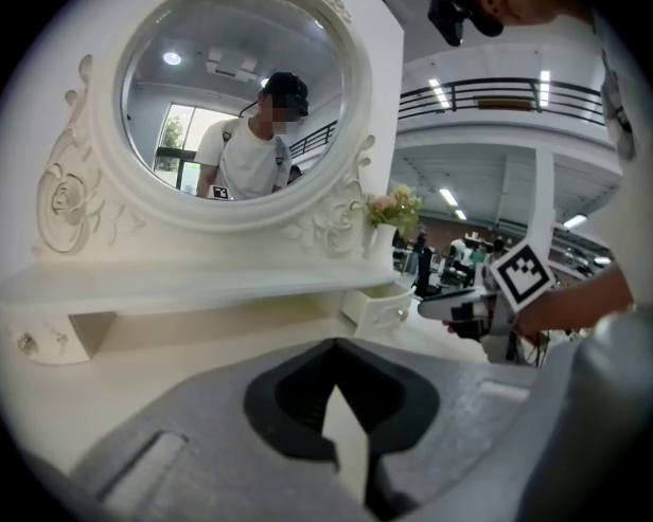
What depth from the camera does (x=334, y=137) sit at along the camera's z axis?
0.972 feet

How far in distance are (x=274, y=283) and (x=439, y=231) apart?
21.012ft

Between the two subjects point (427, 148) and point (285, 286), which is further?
point (427, 148)

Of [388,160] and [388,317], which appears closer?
[388,317]

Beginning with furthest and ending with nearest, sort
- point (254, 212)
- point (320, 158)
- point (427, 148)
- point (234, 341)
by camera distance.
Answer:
point (427, 148)
point (320, 158)
point (254, 212)
point (234, 341)

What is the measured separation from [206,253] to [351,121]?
0.397m

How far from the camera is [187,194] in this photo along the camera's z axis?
0.595 feet

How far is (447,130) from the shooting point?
1.535m

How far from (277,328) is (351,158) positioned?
14.75 inches

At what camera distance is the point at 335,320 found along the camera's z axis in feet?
0.987

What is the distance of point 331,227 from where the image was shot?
347 millimetres

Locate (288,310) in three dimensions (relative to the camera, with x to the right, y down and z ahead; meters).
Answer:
(-0.074, 0.098, 0.302)

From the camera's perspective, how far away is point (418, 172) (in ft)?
10.330

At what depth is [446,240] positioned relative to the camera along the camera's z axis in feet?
15.876

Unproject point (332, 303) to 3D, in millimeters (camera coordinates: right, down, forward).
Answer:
(11, 82, 302)

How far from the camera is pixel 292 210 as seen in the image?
27.8cm

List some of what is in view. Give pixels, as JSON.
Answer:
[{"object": "white pillar", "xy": [542, 198]}, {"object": "balcony railing", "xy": [513, 99]}]

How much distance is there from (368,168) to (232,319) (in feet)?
1.565
